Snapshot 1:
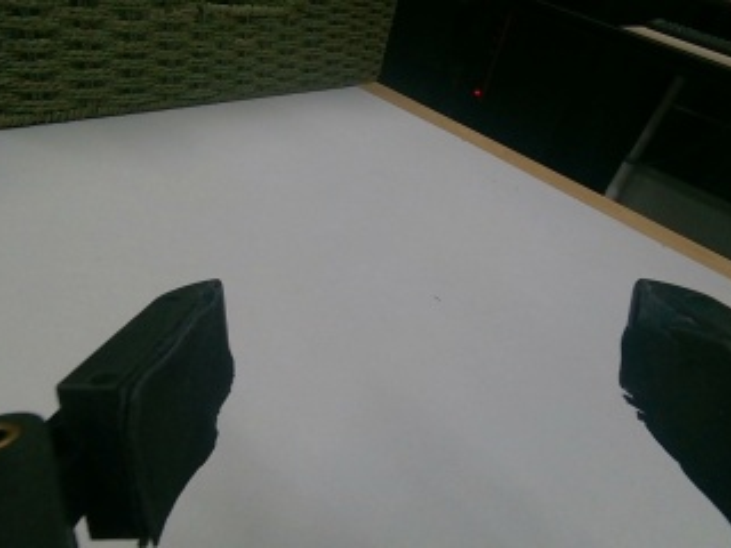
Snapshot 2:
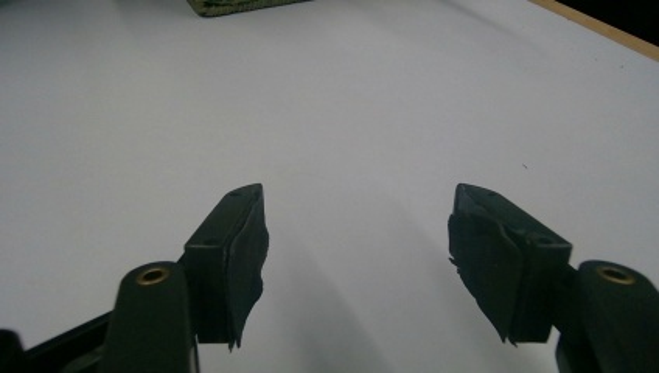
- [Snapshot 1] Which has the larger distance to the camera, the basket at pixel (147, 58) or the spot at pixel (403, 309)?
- the basket at pixel (147, 58)
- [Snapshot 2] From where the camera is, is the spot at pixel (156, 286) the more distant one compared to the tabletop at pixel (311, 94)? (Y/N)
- N
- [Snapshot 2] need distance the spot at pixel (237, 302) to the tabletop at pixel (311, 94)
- 18.4 centimeters
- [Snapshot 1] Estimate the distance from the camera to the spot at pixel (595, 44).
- 102.4 centimeters
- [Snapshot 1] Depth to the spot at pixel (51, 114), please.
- 31.6 centimeters
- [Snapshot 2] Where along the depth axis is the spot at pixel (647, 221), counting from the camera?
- 18.4 centimeters
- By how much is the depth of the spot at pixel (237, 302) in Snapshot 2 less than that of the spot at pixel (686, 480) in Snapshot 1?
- 13.7 centimeters
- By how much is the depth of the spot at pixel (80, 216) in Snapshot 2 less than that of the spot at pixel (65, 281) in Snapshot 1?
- 6.0 centimeters
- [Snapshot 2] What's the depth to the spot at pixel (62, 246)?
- 14.7 centimeters
